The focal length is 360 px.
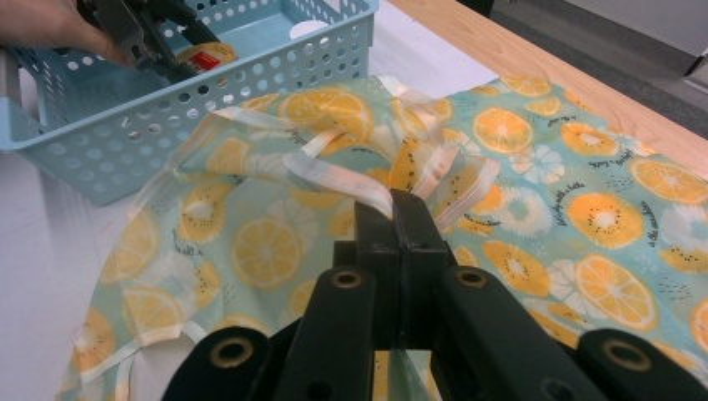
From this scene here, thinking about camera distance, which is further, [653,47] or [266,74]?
[653,47]

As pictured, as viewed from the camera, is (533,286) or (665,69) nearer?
(533,286)

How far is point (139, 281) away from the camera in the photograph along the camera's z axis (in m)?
0.240

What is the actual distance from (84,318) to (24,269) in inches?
2.87

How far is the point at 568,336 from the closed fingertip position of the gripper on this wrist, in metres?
0.177

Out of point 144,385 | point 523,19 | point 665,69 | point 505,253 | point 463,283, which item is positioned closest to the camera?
point 463,283

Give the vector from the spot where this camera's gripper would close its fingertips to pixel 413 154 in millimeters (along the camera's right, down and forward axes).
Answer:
(17, -26, 44)

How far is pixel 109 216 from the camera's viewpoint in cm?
29.6

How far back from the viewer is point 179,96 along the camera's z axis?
0.867ft

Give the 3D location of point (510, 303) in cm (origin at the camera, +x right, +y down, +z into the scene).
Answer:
(2.8, 1.9, 6.5)

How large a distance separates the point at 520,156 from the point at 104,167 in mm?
328

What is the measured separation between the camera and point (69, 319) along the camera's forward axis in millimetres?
247

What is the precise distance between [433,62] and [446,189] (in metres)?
0.284

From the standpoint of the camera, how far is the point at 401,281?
3.20 inches

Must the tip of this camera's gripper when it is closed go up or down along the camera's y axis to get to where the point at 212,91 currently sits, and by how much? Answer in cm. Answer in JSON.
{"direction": "up", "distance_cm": 8.9}

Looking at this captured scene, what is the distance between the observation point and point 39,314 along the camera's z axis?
0.250 m

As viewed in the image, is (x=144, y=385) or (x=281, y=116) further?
(x=144, y=385)

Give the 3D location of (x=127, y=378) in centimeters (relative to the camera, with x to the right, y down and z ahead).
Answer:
(-13.8, 10.9, 22.1)

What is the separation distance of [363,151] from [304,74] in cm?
17.2

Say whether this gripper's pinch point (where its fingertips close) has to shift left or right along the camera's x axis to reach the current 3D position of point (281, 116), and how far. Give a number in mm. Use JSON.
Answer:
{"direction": "left", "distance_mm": 43}

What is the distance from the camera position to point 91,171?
0.269 meters

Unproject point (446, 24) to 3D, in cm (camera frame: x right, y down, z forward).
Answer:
(12.0, -22.5, 46.2)

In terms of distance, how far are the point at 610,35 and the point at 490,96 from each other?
4.869ft

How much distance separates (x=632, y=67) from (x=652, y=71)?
6.3 centimetres

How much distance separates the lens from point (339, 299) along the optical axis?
0.217 feet

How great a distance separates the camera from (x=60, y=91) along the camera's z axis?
1.209 ft

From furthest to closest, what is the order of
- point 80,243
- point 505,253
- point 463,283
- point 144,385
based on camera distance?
point 80,243 > point 505,253 > point 144,385 > point 463,283
